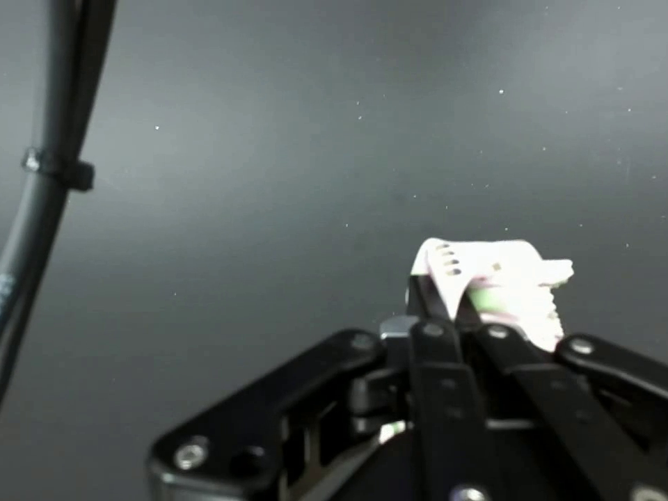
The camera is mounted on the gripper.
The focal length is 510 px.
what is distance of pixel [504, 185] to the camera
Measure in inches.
roughly 16.9 inches
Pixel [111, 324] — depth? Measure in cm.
roughly 52.0 centimeters
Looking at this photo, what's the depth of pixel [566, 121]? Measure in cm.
roughly 41.8 centimeters
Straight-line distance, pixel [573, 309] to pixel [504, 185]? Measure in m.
roughly 0.119 meters
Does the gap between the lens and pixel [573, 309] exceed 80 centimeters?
nope
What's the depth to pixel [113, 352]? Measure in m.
roughly 0.522 meters
